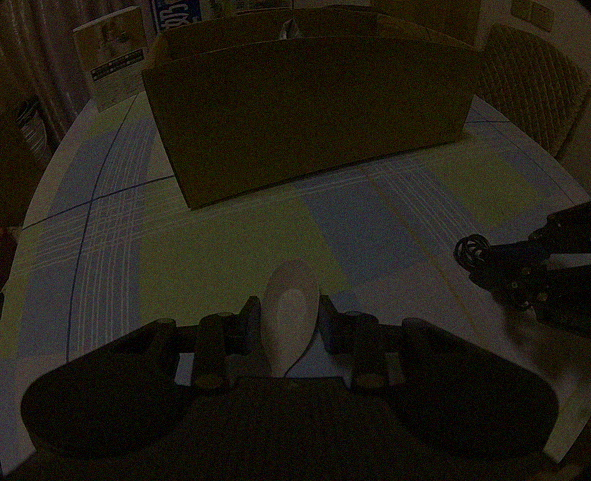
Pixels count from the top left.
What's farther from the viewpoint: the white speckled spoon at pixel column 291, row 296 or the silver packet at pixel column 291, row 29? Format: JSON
{"answer": "silver packet"}
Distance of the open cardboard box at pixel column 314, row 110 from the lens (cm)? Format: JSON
{"answer_cm": 19.7}
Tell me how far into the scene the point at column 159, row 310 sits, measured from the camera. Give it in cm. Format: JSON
{"answer_cm": 16.7}
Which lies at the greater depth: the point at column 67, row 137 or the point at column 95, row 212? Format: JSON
{"answer": "point at column 67, row 137"}
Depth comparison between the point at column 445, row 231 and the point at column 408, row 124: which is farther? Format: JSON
{"answer": "point at column 408, row 124"}
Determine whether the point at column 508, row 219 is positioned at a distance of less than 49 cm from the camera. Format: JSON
{"answer": true}
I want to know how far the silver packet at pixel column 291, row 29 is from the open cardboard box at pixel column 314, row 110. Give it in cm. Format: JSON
{"answer_cm": 14.6}
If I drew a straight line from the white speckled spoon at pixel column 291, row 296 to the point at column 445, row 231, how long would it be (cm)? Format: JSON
{"answer_cm": 14.2}
